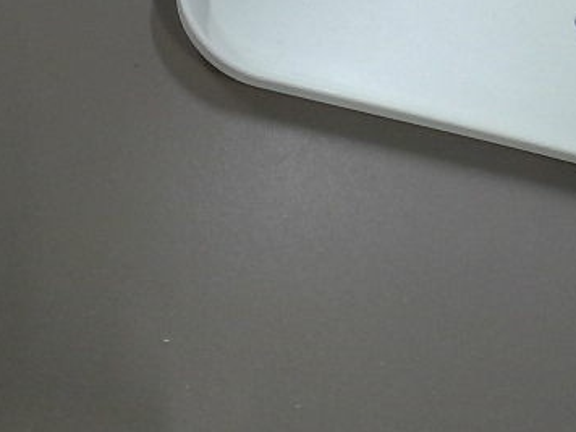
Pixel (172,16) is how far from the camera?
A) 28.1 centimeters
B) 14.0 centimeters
A)
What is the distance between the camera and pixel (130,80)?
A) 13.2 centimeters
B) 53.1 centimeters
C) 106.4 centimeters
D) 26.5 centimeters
D)
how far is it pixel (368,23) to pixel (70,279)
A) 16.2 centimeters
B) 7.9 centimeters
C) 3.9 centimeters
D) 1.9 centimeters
A)
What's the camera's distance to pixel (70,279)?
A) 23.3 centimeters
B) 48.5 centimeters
A)
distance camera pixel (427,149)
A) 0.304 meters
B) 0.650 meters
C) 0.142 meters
A)
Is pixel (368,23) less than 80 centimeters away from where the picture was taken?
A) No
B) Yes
B)
